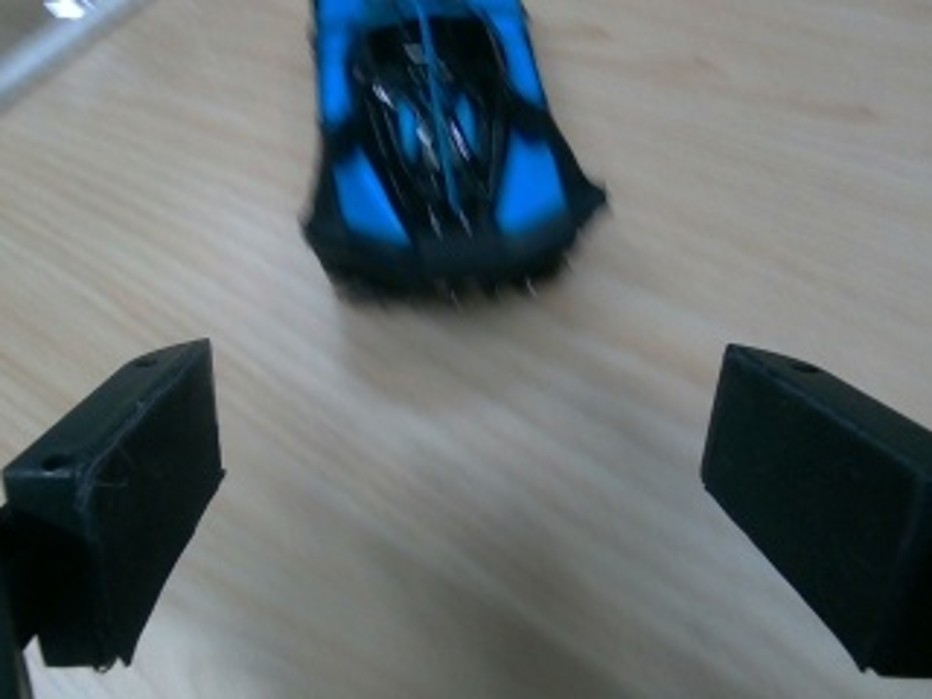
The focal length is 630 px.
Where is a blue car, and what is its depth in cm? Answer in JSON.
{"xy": [455, 199], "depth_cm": 14.8}
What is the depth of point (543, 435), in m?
0.147
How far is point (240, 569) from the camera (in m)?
0.136
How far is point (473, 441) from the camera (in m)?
0.147
